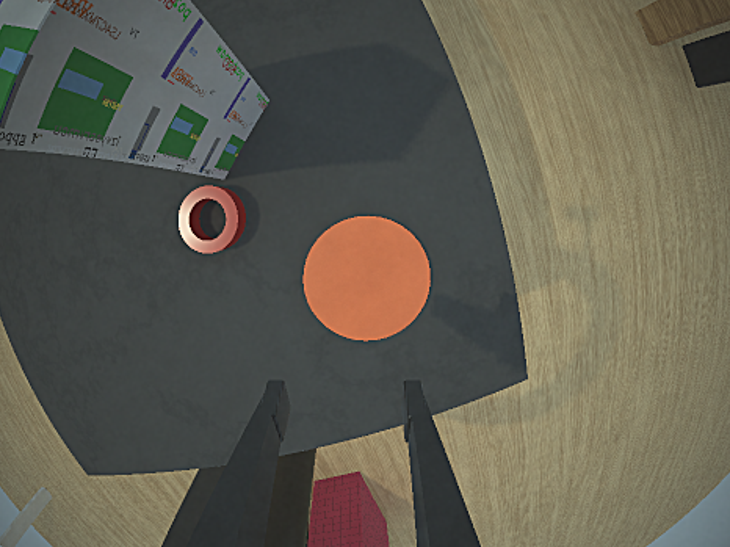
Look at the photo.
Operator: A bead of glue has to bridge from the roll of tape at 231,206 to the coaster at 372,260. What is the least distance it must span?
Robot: About 6 centimeters.
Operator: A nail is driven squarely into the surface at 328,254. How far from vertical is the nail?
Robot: About 0 degrees.
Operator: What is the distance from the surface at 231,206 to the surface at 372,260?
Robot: About 11 centimeters.
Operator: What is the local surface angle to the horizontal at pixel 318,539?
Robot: About 90 degrees.
